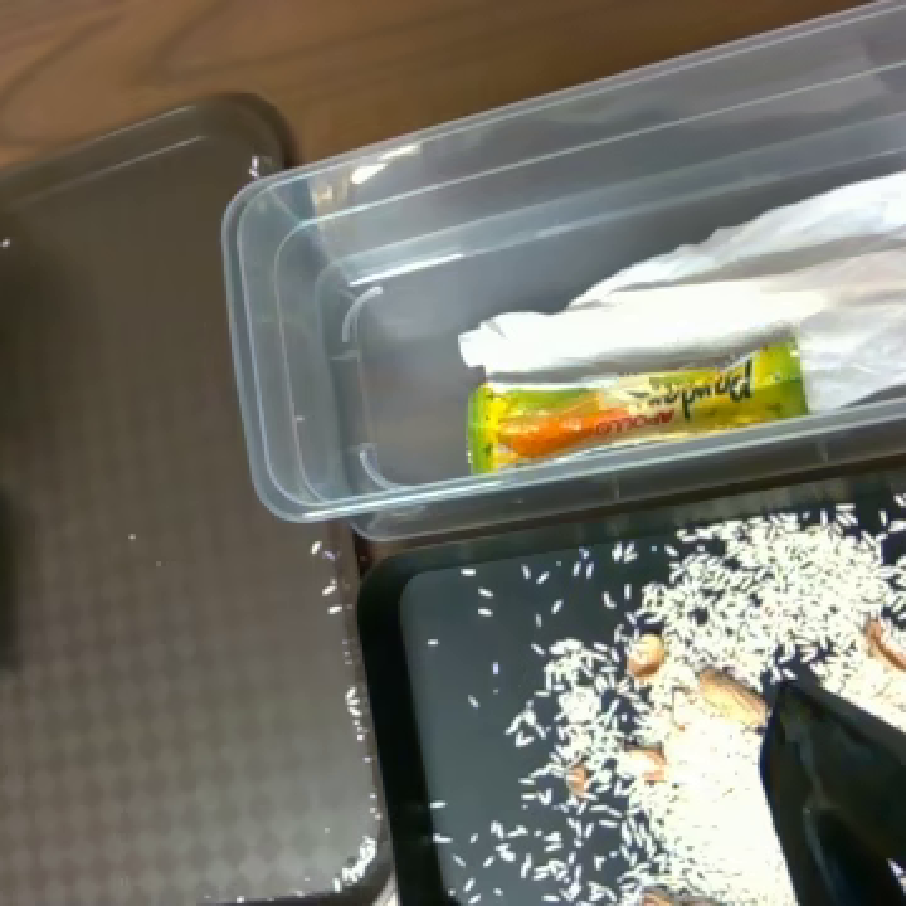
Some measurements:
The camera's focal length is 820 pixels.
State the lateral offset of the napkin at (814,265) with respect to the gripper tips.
Right 7.4 inches.
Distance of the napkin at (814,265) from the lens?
13.1 inches.
